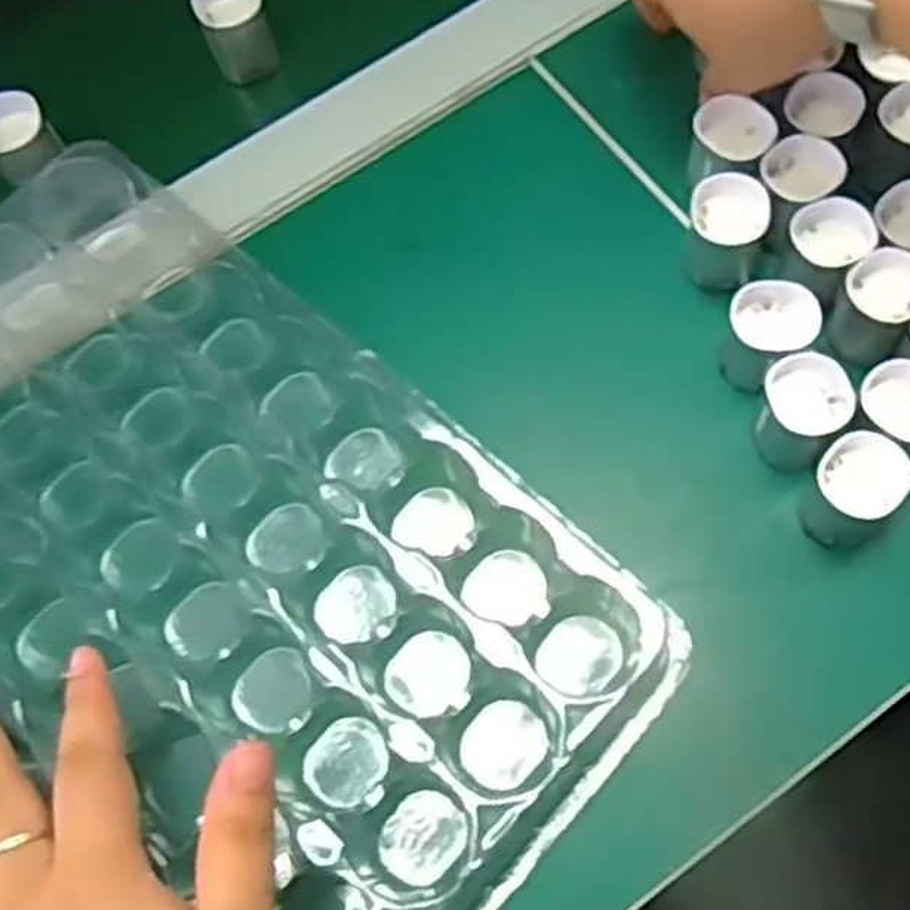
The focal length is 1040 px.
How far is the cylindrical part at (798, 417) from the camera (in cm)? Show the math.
Edges: (804, 351), (804, 469)
True size ≈ 4.3 cm
Apparent size = 469 − 351 = 118 px
Distance from the camera = focal length × true size / apparent size = 1040 × 4.3 / 118 = 37.9 cm
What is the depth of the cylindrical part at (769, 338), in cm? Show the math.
Edges: (756, 281), (756, 392)
True size ≈ 4.1 cm
Apparent size = 392 − 281 = 111 px
Distance from the camera = focal length × true size / apparent size = 1040 × 4.1 / 111 = 38.4 cm
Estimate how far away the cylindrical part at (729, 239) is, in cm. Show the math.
Edges: (729, 171), (729, 290)
True size ≈ 4.6 cm
Apparent size = 290 − 171 = 119 px
Distance from the camera = focal length × true size / apparent size = 1040 × 4.6 / 119 = 40.2 cm
